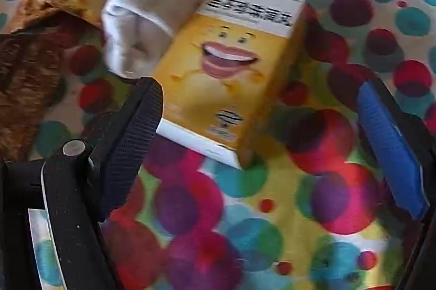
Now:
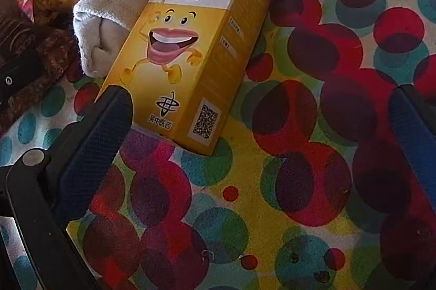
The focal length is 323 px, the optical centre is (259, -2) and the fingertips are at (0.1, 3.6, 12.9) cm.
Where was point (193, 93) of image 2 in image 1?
[255, 110]
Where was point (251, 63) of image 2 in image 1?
[284, 88]
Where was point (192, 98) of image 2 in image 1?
[253, 114]
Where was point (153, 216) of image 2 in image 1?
[181, 226]
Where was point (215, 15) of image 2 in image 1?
[275, 42]
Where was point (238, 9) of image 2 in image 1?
[292, 39]
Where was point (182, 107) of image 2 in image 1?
[244, 121]
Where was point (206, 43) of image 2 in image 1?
[267, 66]
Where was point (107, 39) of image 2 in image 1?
[146, 41]
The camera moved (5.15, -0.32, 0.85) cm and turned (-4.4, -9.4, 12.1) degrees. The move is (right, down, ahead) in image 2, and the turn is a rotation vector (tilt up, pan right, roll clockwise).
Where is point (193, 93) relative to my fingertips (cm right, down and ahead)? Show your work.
Match in image 1: (255, 110)
Lens distortion: small
Corrected for the turn = (255, 110) rotated by (4.4, 9.4, -12.1) degrees = (328, 77)
Disparity in x = 328 - 193 = 135 px
Pixels from centre = 328 - 259 = 69 px
Depth = (focal length * move right - pixels from centre * move ahead) / disparity = (323 * 5.15 - 69 * 0.85) / 135 = (1663.45 - 58.65) / 135 = 1604.8 / 135 = 11.9 cm
Right of the camera: about -2.5 cm
Down from the camera: about 3.7 cm
Offset = (right, down, depth) - fingertips = (-2.5, 3.7, 11.9) - (0.1, 3.6, 12.9) = (-2.6, 0.1, -1.0) cm
Would the fingertips close on that exact spot? maybe
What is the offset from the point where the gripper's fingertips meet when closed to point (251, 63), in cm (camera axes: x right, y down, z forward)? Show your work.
Match in image 1: (284, 88)
Lens distortion: small
Corrected for the turn = (284, 88) rotated by (4.4, 9.4, -12.1) degrees = (353, 51)
Disparity in x = 353 - 251 = 102 px
Pixels from centre = 353 - 259 = 94 px
Depth = (focal length * move right - pixels from centre * move ahead) / disparity = (323 * 5.15 - 94 * 0.85) / 102 = (1663.45 - 79.9) / 102 = 1583.55 / 102 = 15.5 cm
Right of the camera = (x - centre x) * depth / focal length = (251 - 259) * 15.5 / 323 = -0.4 cm
Down from the camera = (y - centre y) * depth / focal length = (63 - (-2)) * 15.5 / 323 = 3.1 cm
Offset = (right, down, depth) - fingertips = (-0.4, 3.1, 15.5) - (0.1, 3.6, 12.9) = (-0.5, -0.5, 2.6) cm
Would the fingertips close on that exact spot? no
